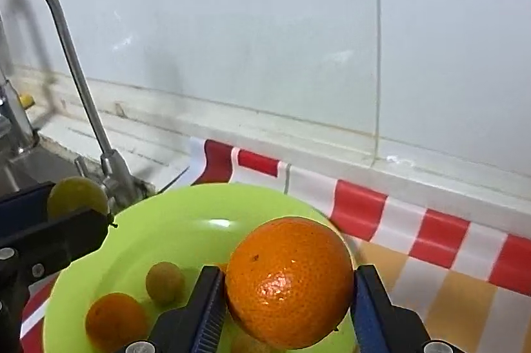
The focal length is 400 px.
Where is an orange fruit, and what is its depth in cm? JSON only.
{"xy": [290, 271], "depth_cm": 10.4}
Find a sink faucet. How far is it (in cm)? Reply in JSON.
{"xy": [122, 187], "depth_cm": 35.9}
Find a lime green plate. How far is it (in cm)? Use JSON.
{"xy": [193, 227], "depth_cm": 30.9}
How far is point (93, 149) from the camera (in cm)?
44.5
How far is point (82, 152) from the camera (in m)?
0.448
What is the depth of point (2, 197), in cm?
14.1
